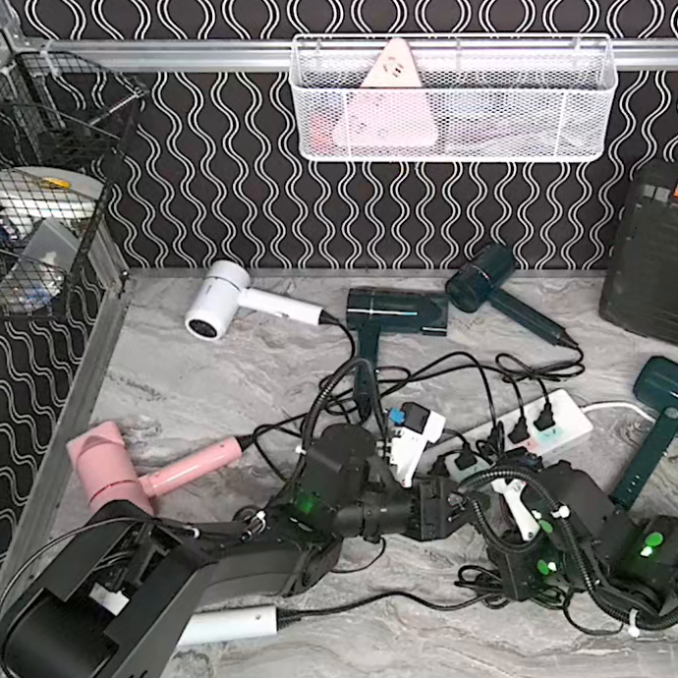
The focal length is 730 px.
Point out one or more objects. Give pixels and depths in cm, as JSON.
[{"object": "green dryer", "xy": [371, 310], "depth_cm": 110.3}]
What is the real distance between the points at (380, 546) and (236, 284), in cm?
53.6
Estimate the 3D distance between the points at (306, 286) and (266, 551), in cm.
66.8
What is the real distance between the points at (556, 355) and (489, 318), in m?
0.12
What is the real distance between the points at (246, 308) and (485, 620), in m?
0.60
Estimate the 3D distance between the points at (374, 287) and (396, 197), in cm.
15.4
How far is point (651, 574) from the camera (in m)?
0.60
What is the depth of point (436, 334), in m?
1.14
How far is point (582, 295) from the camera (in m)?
1.21
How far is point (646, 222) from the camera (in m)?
0.96
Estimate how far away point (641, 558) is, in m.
0.62
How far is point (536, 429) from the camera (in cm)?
100.6
